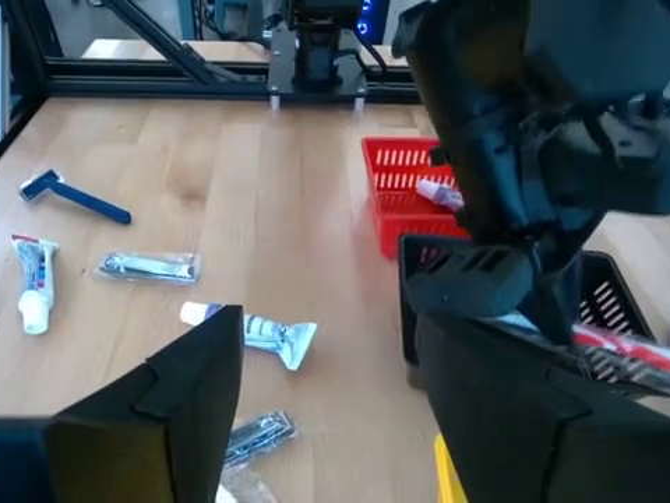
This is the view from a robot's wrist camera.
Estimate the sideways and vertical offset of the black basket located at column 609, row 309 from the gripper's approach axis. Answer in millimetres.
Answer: right 210 mm, then down 93 mm
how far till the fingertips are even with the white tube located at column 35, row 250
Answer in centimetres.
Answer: ~24.2 cm
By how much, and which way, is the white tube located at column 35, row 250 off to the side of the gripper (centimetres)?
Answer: left 21.7 cm
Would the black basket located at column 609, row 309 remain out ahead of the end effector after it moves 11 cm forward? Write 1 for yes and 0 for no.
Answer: 1
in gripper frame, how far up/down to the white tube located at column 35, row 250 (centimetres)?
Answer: down 7.2 cm
